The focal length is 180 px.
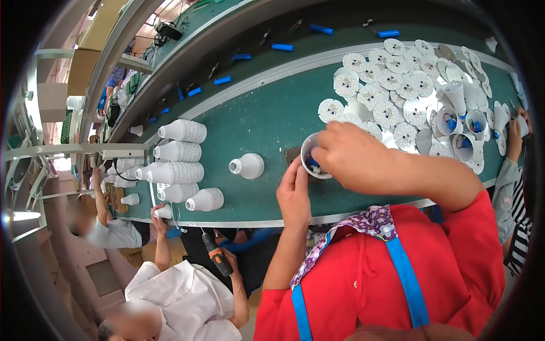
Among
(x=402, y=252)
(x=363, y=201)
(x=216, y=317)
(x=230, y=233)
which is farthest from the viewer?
(x=230, y=233)

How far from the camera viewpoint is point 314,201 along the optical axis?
39.2 centimetres

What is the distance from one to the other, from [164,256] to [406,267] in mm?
911

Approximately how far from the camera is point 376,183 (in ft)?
0.52

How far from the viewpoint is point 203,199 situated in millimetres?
455

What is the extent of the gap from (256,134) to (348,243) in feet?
1.10

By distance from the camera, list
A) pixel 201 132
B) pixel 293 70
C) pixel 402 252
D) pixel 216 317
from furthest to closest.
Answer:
pixel 216 317 > pixel 201 132 > pixel 293 70 > pixel 402 252

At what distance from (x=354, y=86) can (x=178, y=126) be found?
0.46m

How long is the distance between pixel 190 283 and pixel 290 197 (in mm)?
653

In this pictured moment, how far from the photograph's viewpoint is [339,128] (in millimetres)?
190

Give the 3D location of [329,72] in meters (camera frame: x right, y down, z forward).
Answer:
(0.141, -0.259, 0.354)

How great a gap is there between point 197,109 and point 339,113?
0.46 metres

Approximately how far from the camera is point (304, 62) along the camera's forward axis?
0.38 metres

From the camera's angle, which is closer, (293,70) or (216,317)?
(293,70)

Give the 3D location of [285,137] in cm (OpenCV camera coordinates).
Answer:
(3.4, -9.9, 41.4)

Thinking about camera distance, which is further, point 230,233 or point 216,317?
point 230,233

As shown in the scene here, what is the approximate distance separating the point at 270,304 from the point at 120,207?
1.28 meters

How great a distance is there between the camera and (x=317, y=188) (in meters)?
0.39

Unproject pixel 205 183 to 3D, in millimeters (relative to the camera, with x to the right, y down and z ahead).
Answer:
(-215, 17, 538)

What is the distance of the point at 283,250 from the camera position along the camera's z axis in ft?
1.00

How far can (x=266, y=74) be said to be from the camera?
42.2cm

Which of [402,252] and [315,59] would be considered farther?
[315,59]

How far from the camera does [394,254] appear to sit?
0.532ft
